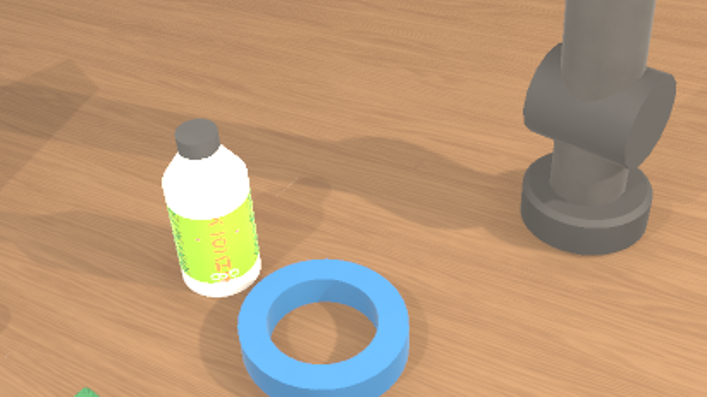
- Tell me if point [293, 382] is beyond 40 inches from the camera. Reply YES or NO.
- NO
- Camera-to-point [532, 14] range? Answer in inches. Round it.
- 38 inches
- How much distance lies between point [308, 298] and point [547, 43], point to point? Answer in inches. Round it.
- 15 inches
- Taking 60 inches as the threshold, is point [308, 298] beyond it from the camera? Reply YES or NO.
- NO
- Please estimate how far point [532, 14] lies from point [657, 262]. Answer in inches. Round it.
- 14 inches
